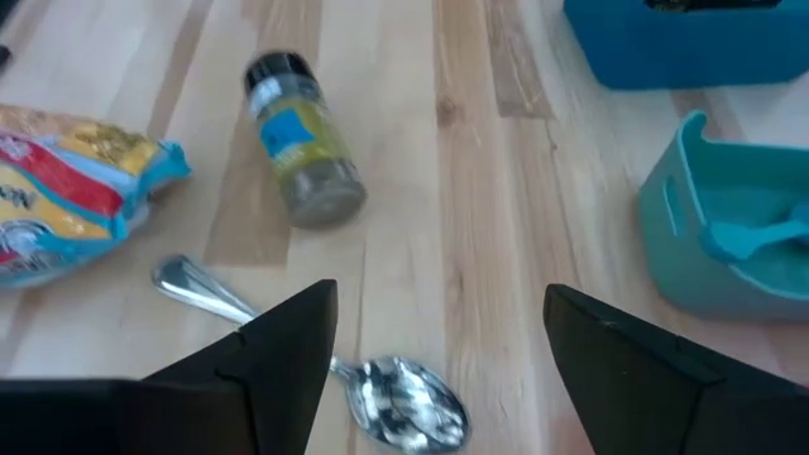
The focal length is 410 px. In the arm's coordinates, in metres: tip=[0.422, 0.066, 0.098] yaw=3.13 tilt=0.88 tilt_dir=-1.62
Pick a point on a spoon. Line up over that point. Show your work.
Spoon: at (408, 411)
Where the gripper would land: (419, 369)
Gap right in the image ~ -0.005 m
Gap up in the image ~ -0.019 m
Image right, in the arm's axes = (cos(yaw), sin(yaw)) = (cos(3.13), sin(3.13)) = (-1.000, 0.012)
Image up, in the arm's axes = (-sin(yaw), cos(yaw)) = (-0.012, -1.000)
Move = gap right * image right + gap up * image up = -0.005 * (-1.000, 0.012) + (-0.019) * (-0.012, -1.000) = (0.005, 0.019) m
Goal = tip + move = (0.422, 0.066) + (0.005, 0.019) = (0.427, 0.085) m
Distance to move = sqrt(0.005**2 + 0.019**2) = 0.01965 m
Lined up before the move (within 0.02 m)? 0.01965 < 0.02, so yes
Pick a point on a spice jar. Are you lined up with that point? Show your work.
Spice jar: at (324, 194)
Where the gripper would land: (419, 369)
Gap right in the image ~ -0.048 m
Gap up in the image ~ 0.078 m
Image right, in the arm's axes = (cos(yaw), sin(yaw)) = (cos(3.13), sin(3.13)) = (-1.000, 0.012)
Image up, in the arm's axes = (-sin(yaw), cos(yaw)) = (-0.012, -1.000)
Move = gap right * image right + gap up * image up = -0.048 * (-1.000, 0.012) + 0.078 * (-0.012, -1.000) = (0.047, -0.079) m
Goal = tip + move = (0.422, 0.066) + (0.047, -0.079) = (0.469, -0.013) m
Distance to move = sqrt(0.047**2 + (-0.079)**2) = 0.092 m
Lined up (within 0.02 m)? 0.092 >= 0.02, so no
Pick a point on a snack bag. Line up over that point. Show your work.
Snack bag: at (82, 171)
Where the gripper would land: (419, 369)
Gap right in the image ~ -0.165 m
Gap up in the image ~ 0.084 m
Image right, in the arm's axes = (cos(yaw), sin(yaw)) = (cos(3.13), sin(3.13)) = (-1.000, 0.012)
Image up, in the arm's axes = (-sin(yaw), cos(yaw)) = (-0.012, -1.000)
Move = gap right * image right + gap up * image up = -0.165 * (-1.000, 0.012) + 0.084 * (-0.012, -1.000) = (0.164, -0.086) m
Goal = tip + move = (0.422, 0.066) + (0.164, -0.086) = (0.586, -0.020) m
Distance to move = sqrt(0.164**2 + (-0.086)**2) = 0.185 m
Lined up before the move (within 0.02 m)? 0.185 >= 0.02, so no
